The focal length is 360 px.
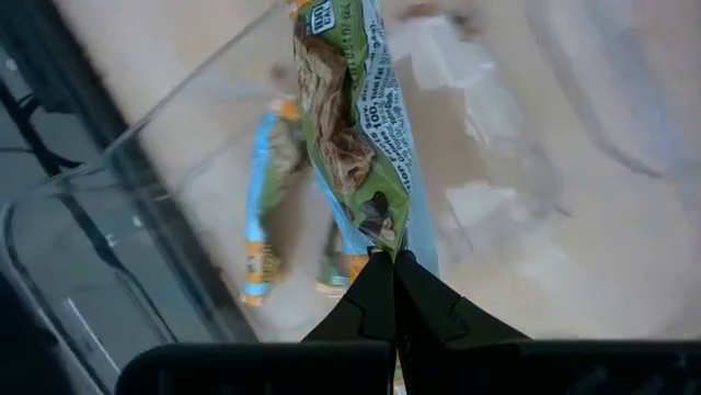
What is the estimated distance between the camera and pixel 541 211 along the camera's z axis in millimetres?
209

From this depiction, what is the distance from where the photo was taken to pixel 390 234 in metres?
0.102

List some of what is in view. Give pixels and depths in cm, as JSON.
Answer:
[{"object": "green-wrapped granola bar", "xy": [353, 131], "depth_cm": 10.4}]

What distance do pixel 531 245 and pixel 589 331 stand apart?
0.066 meters

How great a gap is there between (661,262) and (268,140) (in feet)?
0.778

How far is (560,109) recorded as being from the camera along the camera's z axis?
0.641 feet

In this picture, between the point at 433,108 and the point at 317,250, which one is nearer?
the point at 433,108

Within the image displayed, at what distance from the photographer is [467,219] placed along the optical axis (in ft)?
0.721

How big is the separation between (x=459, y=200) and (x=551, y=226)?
5.6cm

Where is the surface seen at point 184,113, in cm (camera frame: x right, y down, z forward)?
(-11.9, -6.2, 24.9)

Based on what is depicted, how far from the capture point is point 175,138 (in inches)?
10.05

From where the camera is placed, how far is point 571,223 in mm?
207

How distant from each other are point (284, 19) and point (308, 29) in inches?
5.34

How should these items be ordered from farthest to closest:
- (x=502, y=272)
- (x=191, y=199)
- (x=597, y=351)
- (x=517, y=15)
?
(x=191, y=199) > (x=502, y=272) > (x=517, y=15) > (x=597, y=351)

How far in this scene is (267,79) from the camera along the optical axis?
0.230 meters

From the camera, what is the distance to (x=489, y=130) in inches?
8.10

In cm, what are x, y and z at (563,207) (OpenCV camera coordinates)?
(12.3, 0.4, 20.6)

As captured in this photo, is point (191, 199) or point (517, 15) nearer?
point (517, 15)
